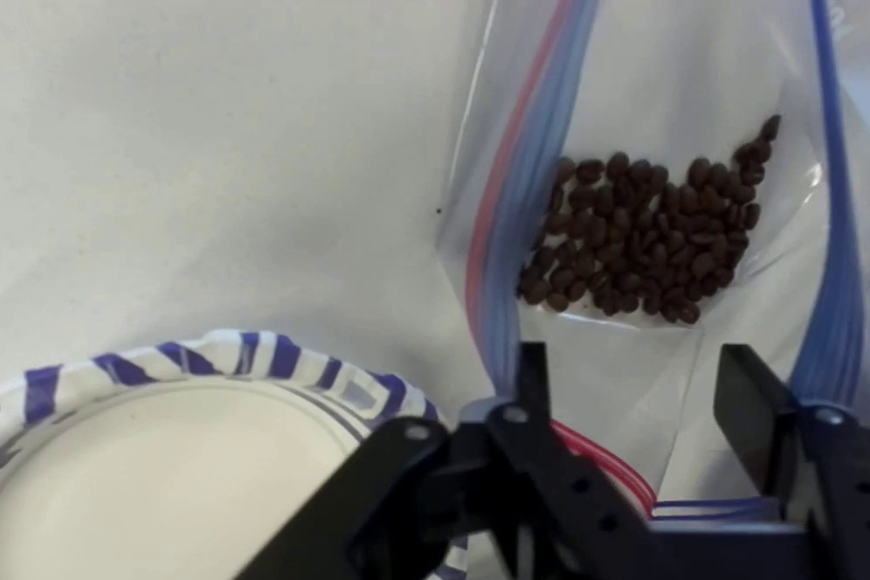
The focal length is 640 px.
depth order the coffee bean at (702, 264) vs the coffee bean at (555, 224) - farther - The coffee bean at (702, 264)
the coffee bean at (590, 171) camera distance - 206 mm
